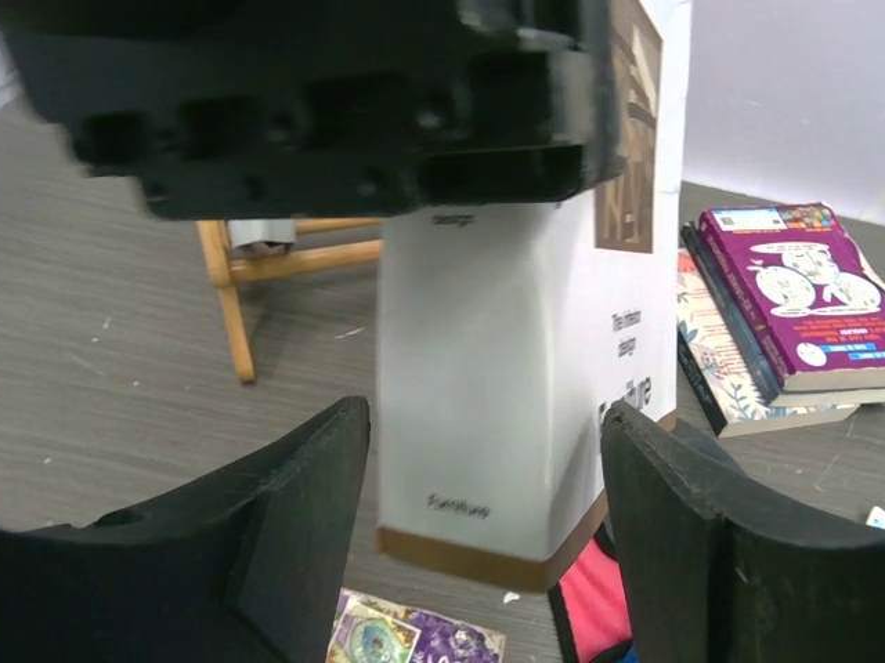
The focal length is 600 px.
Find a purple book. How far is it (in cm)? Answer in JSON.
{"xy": [840, 334], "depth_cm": 48.3}
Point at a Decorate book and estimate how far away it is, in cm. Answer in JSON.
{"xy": [739, 413], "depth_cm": 47.4}
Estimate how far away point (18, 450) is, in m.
0.392
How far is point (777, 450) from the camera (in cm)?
48.4
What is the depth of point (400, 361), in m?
0.132
